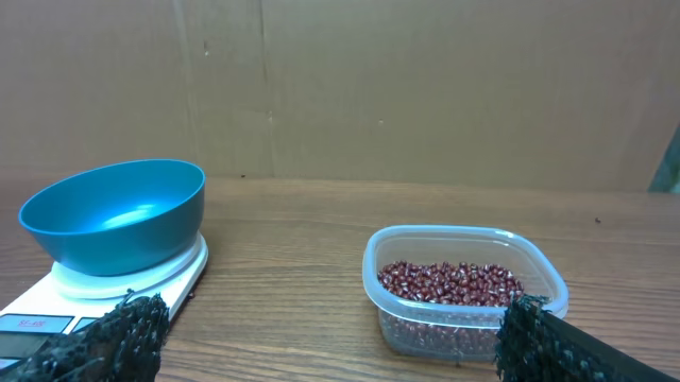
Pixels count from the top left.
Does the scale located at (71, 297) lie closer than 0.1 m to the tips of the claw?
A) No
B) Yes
A)
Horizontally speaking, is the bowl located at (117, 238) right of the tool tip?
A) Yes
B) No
B)
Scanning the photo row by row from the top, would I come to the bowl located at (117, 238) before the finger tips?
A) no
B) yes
B)
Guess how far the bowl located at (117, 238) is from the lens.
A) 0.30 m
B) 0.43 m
A)
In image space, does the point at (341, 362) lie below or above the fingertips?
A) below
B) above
A)
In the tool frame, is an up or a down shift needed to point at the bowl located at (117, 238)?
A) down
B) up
A)
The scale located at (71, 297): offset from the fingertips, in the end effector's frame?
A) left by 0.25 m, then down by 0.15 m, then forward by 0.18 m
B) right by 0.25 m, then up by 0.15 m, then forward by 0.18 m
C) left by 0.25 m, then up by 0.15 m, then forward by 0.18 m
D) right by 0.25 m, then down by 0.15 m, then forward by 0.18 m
A)
